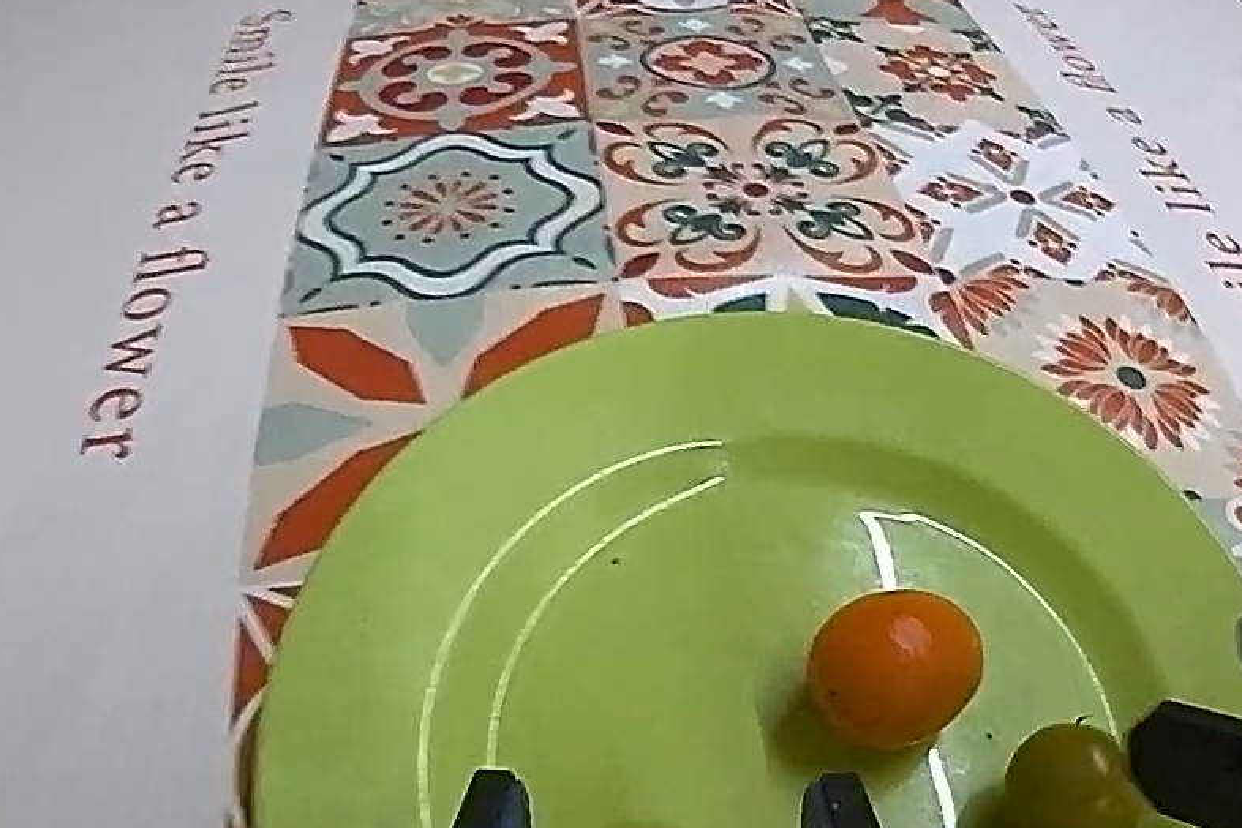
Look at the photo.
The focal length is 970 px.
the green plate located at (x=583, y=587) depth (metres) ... 0.210
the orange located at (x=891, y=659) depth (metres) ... 0.177
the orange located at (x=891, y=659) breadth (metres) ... 0.034
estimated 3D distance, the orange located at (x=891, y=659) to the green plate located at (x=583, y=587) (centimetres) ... 7.0
